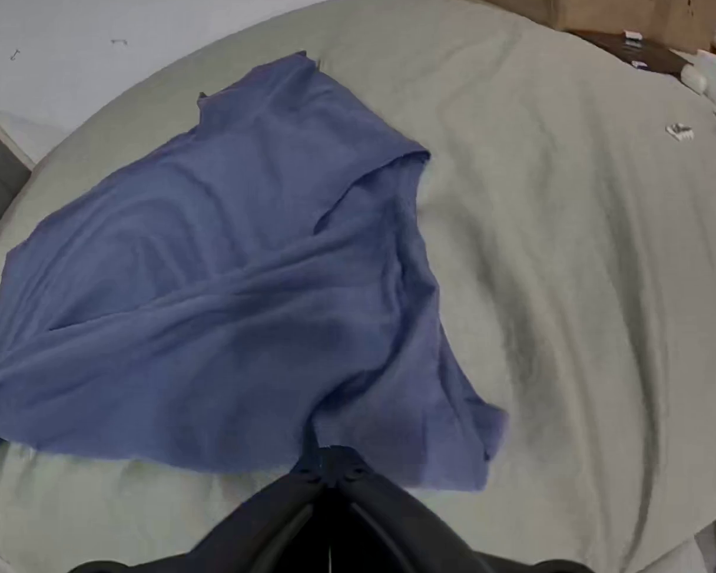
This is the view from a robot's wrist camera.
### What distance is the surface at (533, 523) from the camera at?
10.7 cm

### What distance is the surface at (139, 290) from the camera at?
23.1 cm

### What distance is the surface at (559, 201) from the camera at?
19.5 cm

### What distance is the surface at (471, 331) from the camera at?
16.2 cm

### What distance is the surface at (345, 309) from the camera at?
17.9 cm

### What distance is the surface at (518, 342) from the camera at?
15.3 cm

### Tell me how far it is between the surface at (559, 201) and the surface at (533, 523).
18.8 cm

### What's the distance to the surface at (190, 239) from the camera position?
24.7 cm

